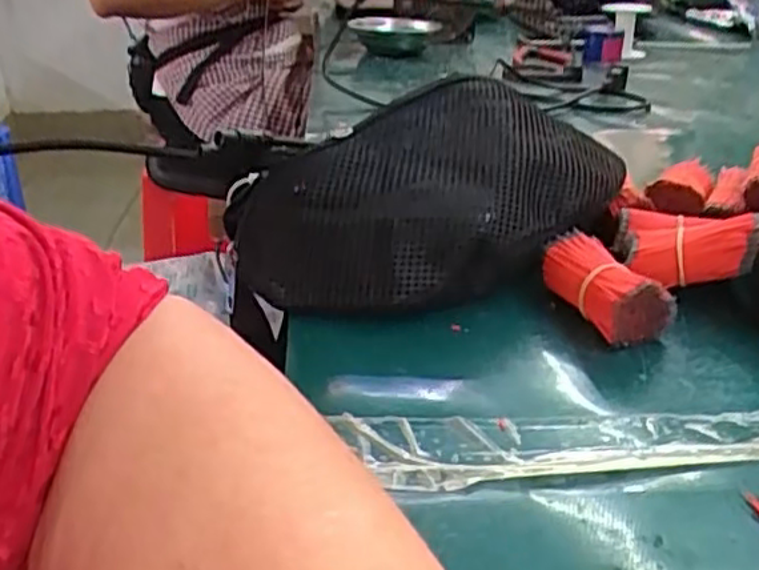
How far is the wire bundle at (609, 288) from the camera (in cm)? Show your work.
Edge pixels: (554, 241), (658, 335)
Physical span ≈ 7.3 cm
Apparent span = √((658 - 554)² + (335 - 241)²) = 140 px
Focal length ≈ 800 px
Distance from the camera = focal length · physical span / apparent span = 800 · 7.3 / 140 = 41.7 cm
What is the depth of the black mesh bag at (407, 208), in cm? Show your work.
Edge pixels: (255, 293), (572, 125)
Physical span ≈ 20.8 cm
Apparent span = √((572 - 255)² + (293 - 125)²) = 359 px
Distance from the camera = focal length · physical span / apparent span = 800 · 20.8 / 359 = 46.4 cm
